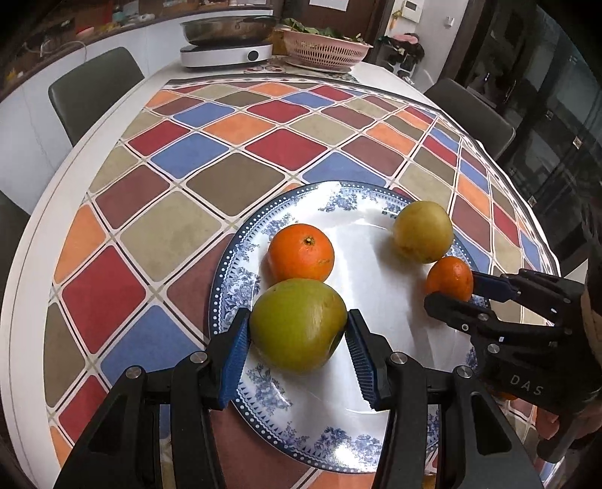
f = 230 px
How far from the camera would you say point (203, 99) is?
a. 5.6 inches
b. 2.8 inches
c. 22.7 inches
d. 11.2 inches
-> d. 11.2 inches
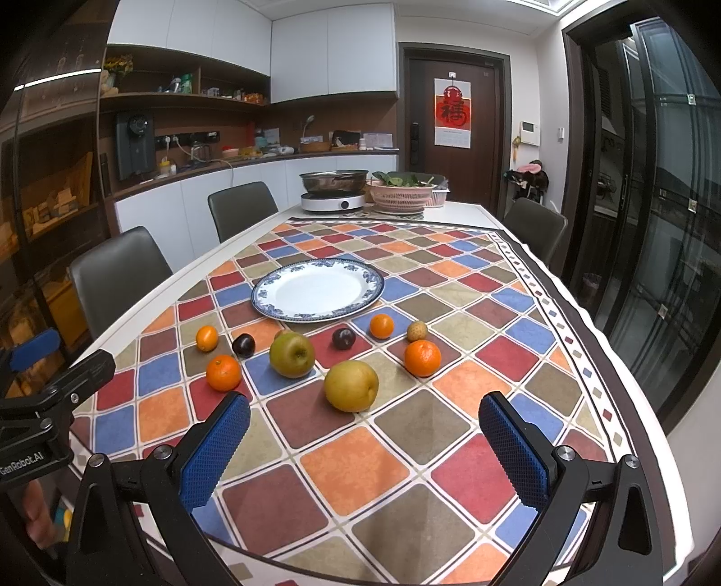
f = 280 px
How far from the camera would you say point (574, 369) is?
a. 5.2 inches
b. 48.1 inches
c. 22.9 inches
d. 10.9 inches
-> d. 10.9 inches
